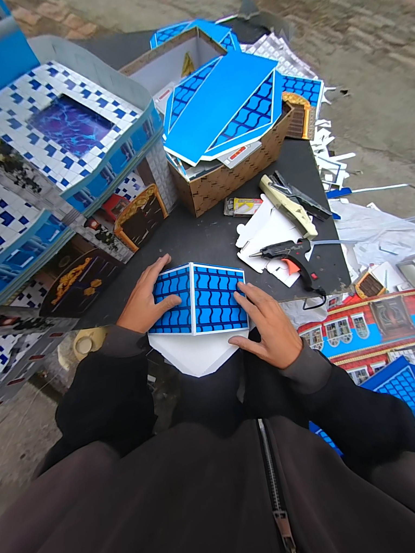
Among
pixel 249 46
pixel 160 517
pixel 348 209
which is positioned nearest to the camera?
pixel 160 517

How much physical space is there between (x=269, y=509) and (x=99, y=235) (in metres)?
0.38

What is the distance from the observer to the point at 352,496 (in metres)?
0.21

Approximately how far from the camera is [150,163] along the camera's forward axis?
1.032ft

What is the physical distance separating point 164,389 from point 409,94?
223.6 cm

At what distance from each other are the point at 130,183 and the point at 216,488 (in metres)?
0.57

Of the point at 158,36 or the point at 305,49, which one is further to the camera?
the point at 305,49

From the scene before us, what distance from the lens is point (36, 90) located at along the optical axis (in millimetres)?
291

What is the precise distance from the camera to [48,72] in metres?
0.30

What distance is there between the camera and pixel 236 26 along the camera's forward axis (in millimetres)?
592

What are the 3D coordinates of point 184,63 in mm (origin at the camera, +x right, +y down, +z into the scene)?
(-52, -493, 456)

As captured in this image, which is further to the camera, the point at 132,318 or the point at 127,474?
the point at 132,318

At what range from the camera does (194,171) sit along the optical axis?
383 mm

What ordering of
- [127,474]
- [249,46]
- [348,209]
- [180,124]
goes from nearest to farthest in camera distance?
[127,474] → [180,124] → [249,46] → [348,209]

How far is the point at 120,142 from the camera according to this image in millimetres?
238

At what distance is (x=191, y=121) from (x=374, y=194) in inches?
40.45

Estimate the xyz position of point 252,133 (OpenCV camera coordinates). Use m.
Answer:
(0.075, -0.242, 0.332)

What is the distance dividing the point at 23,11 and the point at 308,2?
86.14 inches

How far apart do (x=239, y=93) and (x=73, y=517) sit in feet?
2.07

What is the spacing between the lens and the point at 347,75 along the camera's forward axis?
1.24 metres

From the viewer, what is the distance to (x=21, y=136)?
27.2 centimetres

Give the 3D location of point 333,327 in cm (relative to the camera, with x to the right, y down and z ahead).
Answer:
(52.4, 21.2, 81.9)

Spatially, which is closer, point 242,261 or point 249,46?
point 242,261
